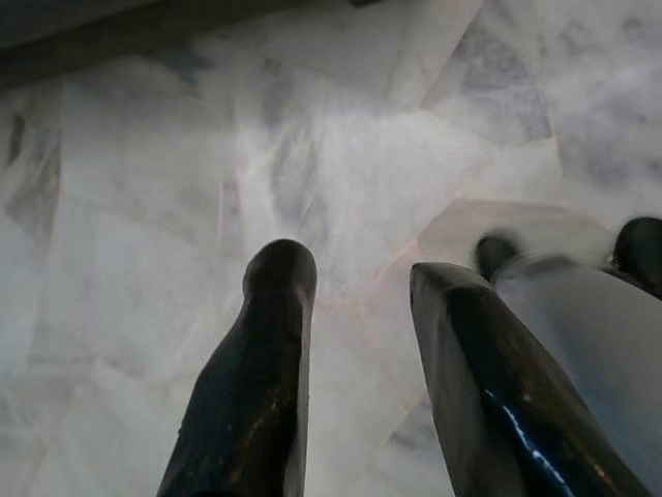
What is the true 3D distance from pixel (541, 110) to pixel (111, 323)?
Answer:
About 79.1 centimeters
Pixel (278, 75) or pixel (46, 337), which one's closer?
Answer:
Pixel (278, 75)
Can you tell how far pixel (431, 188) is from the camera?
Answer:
About 61.0 centimeters
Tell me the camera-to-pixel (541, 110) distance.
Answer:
About 57.3 centimeters
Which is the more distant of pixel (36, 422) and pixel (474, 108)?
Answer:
Pixel (36, 422)
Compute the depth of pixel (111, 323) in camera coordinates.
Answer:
About 76.3 centimeters
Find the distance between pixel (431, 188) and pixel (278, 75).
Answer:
About 29.5 centimeters
